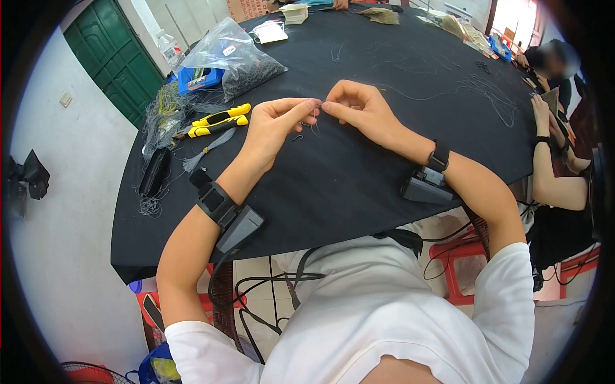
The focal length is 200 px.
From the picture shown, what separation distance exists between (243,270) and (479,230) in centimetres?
110.7

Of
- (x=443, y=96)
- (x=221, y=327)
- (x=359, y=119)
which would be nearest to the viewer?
(x=359, y=119)

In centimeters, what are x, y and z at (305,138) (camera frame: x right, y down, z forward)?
(-0.2, -8.6, 30.4)

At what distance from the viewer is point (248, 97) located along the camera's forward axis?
37.1 centimetres

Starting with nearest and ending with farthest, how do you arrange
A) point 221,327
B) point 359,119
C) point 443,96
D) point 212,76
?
point 359,119, point 221,327, point 443,96, point 212,76

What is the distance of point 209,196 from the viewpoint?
0.21 meters

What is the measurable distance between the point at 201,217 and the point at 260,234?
0.264ft

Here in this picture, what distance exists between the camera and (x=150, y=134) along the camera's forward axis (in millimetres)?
354

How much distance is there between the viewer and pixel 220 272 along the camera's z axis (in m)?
0.32

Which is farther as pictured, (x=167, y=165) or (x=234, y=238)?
(x=167, y=165)

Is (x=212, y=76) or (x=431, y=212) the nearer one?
(x=431, y=212)

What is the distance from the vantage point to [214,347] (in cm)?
14.9

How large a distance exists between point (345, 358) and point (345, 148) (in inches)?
10.80

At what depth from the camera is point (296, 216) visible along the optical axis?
0.25m

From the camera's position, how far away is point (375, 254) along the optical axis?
1.126 ft

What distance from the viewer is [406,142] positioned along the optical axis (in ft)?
0.70

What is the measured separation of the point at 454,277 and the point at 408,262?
0.64m

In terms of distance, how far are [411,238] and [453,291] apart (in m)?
0.65

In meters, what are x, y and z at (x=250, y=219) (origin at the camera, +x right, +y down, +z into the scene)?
(-0.067, 0.031, 0.225)

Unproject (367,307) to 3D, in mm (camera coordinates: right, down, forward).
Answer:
(76, 145, 209)

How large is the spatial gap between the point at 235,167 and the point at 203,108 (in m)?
0.28

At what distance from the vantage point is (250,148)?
222mm
